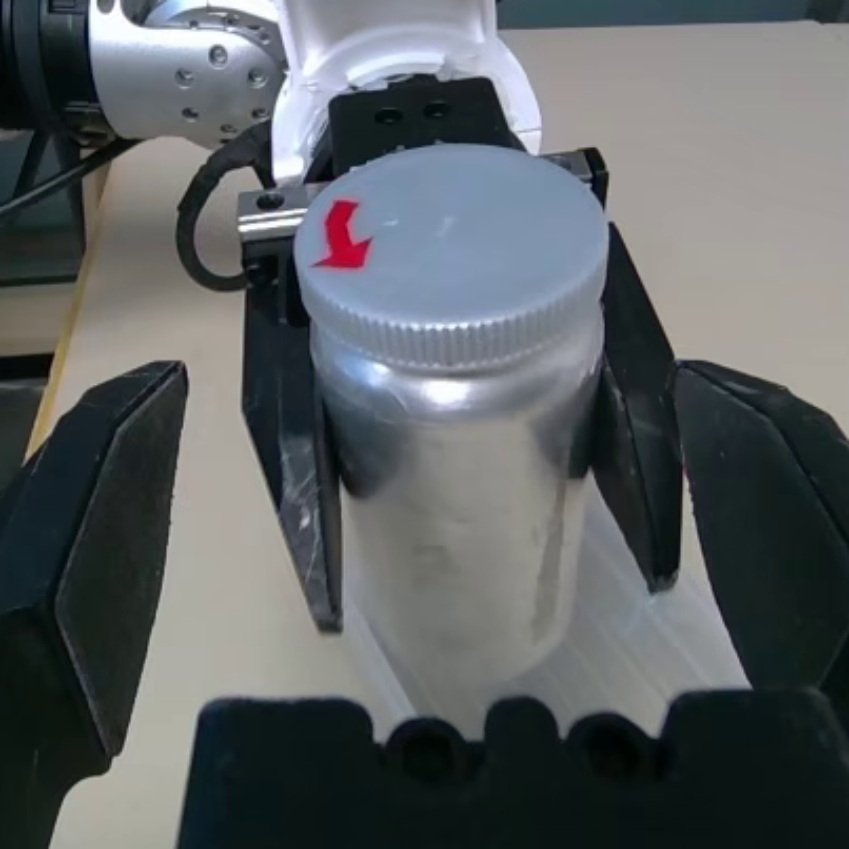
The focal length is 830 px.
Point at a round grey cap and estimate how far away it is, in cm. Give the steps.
Position in the image: (447, 258)
Opposite edges: (295, 258), (605, 258)
Span in the image = 605 - 295 = 310 px
Physical span ≈ 4.6 cm
Depth = focal length × physical span / span in the image = 830 × 4.6 / 310 = 12.3 cm
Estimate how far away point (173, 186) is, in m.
0.533
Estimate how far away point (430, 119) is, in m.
0.192
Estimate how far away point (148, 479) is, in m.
0.107
